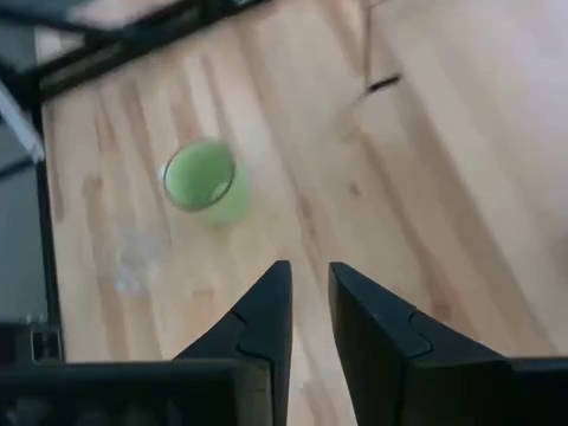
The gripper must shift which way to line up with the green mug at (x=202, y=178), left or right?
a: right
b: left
b
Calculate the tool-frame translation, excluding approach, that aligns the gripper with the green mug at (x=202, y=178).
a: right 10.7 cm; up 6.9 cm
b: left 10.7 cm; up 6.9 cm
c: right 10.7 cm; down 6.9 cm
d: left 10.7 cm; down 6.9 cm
d
